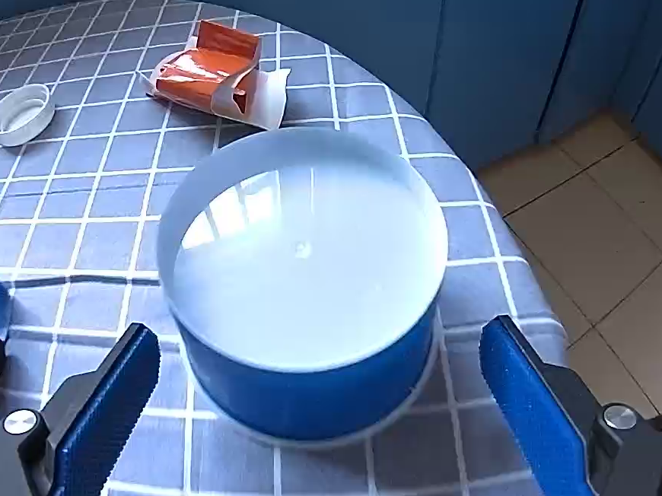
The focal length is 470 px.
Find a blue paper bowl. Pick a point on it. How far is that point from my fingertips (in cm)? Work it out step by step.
Where the fingertips would meet: pixel (323, 327), depth: about 12.9 cm
Blue paper bowl: pixel (304, 243), depth: about 10.8 cm
Ahead = object depth - fingertip depth = 10.8 - 12.9 = -2.1 cm
Right of the fingertips: about -0.5 cm
Down from the fingertips: about -2.6 cm
Total distance = sqrt(ahead^2 + right^2 + down^2) = sqrt((-2.1)^2 + (-0.5)^2 + (-2.6)^2) = 3.4 cm
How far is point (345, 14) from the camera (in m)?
0.514
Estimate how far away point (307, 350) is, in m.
0.090
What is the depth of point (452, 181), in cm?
18.1
